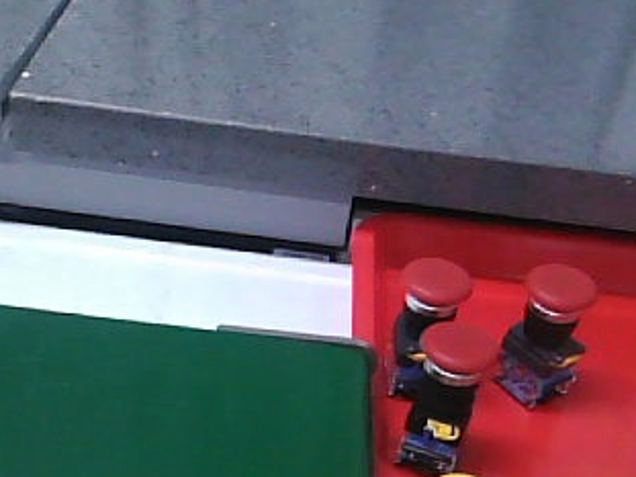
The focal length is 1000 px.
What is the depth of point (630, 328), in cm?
63.7
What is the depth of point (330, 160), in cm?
61.7
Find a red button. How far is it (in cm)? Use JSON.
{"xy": [436, 283], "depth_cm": 52.8}
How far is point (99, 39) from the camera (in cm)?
68.6
